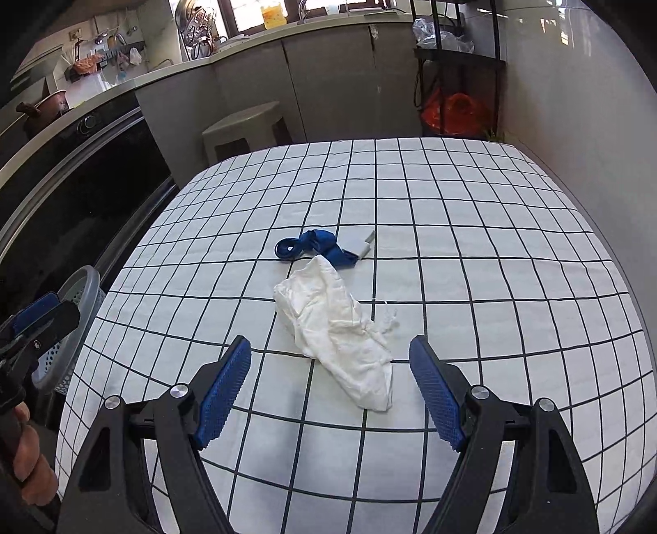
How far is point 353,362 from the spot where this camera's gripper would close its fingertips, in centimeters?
2.9

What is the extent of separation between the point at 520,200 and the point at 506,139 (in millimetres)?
509

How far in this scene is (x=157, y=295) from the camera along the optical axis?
24.5 cm

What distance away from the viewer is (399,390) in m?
0.146

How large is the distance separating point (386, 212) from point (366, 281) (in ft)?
0.309

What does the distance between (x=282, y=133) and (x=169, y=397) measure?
1016mm

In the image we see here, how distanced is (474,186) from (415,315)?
21.1 cm

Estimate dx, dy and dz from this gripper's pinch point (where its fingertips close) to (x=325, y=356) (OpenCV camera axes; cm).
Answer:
(-0.4, 1.2, 2.7)

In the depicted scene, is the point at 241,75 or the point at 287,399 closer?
the point at 287,399

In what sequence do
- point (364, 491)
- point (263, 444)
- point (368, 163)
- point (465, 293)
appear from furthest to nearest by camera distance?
point (368, 163) → point (465, 293) → point (263, 444) → point (364, 491)

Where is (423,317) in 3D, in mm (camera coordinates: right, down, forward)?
(69, 27, 175)

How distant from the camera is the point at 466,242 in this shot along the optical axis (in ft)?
0.697

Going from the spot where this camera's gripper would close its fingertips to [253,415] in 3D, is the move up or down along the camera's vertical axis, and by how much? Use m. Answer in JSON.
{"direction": "down", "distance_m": 0.056}

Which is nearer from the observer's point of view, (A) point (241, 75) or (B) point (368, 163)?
(B) point (368, 163)

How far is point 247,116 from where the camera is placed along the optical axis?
73.6cm

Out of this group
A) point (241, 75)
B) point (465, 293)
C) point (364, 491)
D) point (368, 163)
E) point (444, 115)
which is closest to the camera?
point (364, 491)

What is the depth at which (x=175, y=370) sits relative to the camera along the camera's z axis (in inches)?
7.10

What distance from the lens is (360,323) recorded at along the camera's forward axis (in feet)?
0.536

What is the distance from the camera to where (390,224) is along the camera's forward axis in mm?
245

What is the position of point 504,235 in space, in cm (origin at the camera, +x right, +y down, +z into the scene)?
(17.8, -4.6, 21.0)

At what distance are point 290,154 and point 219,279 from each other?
27.2cm

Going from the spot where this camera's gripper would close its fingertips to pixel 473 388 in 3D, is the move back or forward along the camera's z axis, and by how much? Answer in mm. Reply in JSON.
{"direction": "back", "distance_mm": 59}

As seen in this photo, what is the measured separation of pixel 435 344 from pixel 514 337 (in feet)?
0.216

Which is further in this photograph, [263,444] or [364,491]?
[263,444]

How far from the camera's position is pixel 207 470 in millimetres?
124

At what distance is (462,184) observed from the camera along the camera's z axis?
0.275 m

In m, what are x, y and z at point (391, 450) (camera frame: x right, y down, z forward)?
(0.037, 0.101, 0.122)
